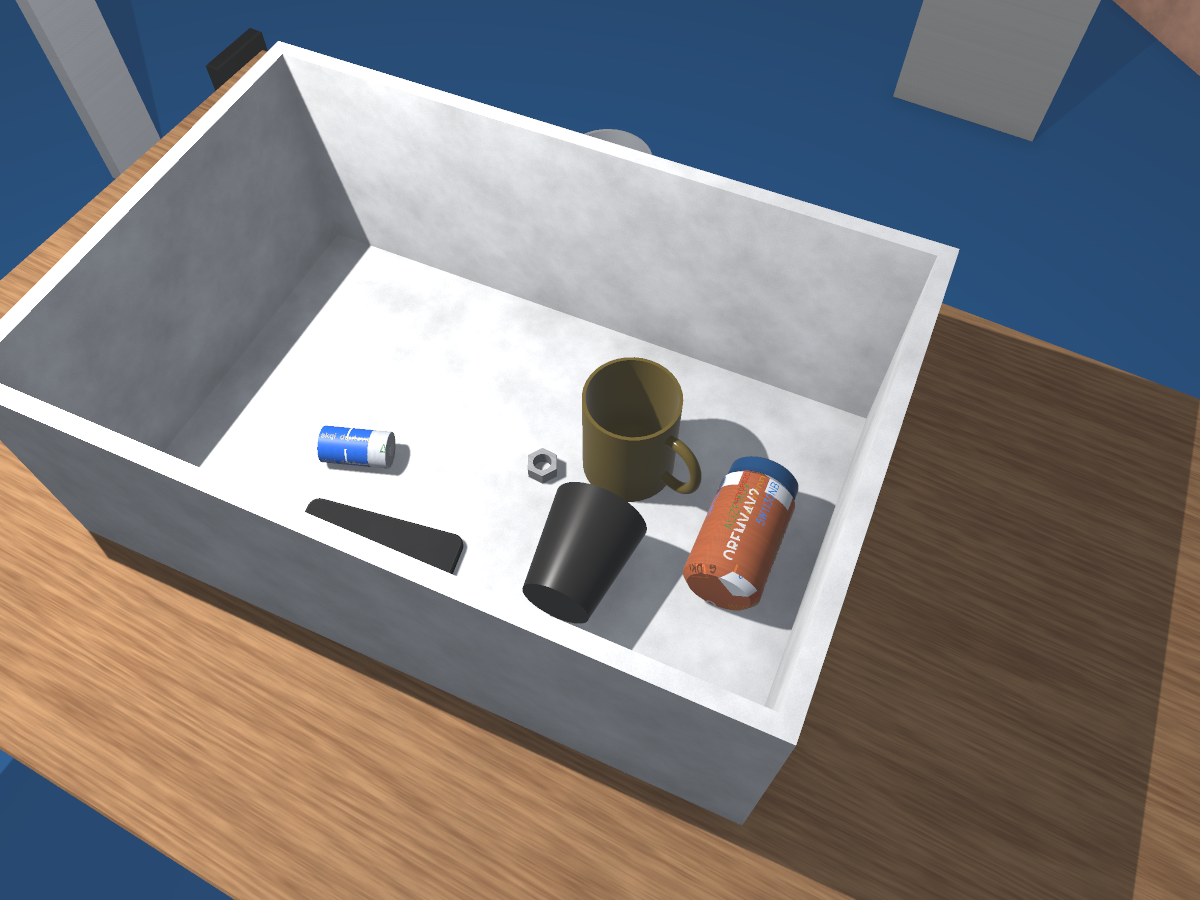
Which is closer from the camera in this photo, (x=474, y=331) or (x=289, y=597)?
(x=289, y=597)

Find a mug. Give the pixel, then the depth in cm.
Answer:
(634, 412), 87.1 cm

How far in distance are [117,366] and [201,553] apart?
177mm

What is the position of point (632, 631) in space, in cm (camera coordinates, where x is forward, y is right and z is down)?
(78.5, 2.6, 14.8)

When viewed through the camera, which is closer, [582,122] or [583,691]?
[583,691]

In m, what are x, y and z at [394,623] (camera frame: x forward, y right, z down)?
(0.663, -0.142, 0.119)

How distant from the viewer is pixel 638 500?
848mm

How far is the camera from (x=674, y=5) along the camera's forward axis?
110.44 inches

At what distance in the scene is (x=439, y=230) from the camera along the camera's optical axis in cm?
93.9

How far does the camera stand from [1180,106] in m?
2.59

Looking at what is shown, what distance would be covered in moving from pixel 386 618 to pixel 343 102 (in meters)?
0.47

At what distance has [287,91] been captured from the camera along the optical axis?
85.6 centimetres

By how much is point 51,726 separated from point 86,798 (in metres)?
0.07

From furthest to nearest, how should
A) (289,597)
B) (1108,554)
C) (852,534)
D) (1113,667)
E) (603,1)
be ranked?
1. (603,1)
2. (1108,554)
3. (1113,667)
4. (289,597)
5. (852,534)

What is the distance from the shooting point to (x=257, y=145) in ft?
2.77

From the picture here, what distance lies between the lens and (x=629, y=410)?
0.87 meters

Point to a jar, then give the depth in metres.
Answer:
[742, 534], 0.759 metres

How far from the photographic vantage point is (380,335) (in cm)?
94.5

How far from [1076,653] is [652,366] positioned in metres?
0.42
